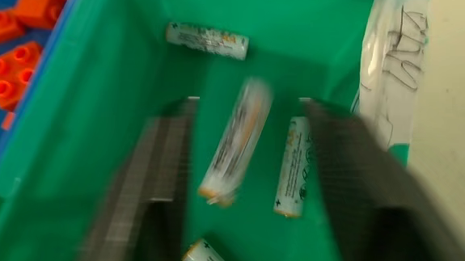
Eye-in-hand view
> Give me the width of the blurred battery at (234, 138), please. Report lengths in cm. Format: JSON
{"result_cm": 1.8}
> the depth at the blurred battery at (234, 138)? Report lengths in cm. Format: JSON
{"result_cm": 16.2}
